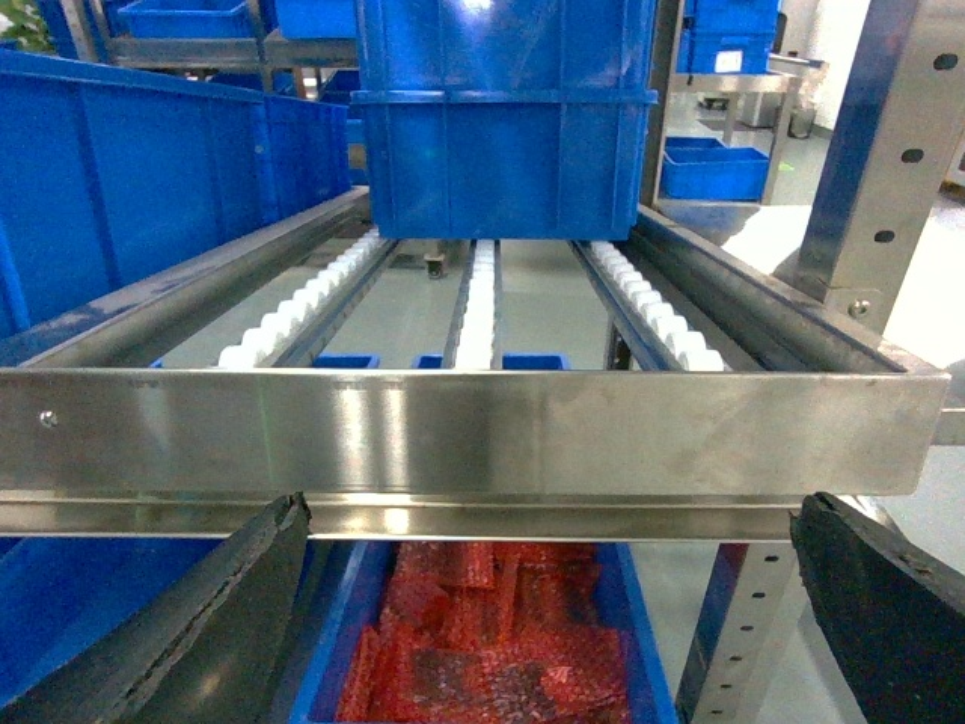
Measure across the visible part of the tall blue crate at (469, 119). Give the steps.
Real size: about 31.7 cm
Opposite edges: (365, 119), (646, 119)
Size in the image = 646 - 365 = 281 px
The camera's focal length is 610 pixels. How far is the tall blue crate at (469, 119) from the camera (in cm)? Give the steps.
Distance = focal length * real size / size in the image = 610 * 31.7 / 281 = 68.8 cm
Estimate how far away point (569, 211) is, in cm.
73.2
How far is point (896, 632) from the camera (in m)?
0.08
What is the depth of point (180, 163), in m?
0.56
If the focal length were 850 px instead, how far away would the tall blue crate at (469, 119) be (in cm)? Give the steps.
Distance = focal length * real size / size in the image = 850 * 31.7 / 281 = 95.9 cm
